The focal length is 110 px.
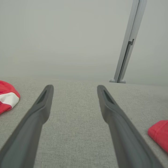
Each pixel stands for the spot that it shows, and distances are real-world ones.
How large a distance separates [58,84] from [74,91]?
0.228 ft

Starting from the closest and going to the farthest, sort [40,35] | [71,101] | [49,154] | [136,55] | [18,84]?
[49,154]
[71,101]
[18,84]
[40,35]
[136,55]

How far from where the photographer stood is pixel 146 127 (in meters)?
0.265

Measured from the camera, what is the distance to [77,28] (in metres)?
0.610

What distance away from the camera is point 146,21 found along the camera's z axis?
1.970ft

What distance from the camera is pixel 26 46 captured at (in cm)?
64.9

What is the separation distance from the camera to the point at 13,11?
558 millimetres

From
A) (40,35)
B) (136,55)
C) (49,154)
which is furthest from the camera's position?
(136,55)

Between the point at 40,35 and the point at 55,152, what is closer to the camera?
the point at 55,152

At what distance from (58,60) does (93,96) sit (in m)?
0.429

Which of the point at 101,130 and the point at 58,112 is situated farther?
the point at 58,112

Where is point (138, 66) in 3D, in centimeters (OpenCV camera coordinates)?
(34.2, -10.9, 72.7)

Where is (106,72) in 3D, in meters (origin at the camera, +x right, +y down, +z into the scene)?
(0.144, -0.074, 0.738)

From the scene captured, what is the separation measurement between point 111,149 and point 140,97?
221 millimetres

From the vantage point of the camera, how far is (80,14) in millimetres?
577

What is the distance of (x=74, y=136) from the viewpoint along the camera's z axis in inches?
8.99

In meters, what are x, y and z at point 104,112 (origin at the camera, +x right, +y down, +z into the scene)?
(0.015, 0.021, 0.086)

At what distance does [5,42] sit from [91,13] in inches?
20.46

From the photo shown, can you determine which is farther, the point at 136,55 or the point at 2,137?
the point at 136,55

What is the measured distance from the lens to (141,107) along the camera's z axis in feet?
1.069

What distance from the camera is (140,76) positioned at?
0.760 m

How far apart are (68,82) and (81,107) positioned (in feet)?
0.486

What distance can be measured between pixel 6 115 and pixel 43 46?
0.497 meters
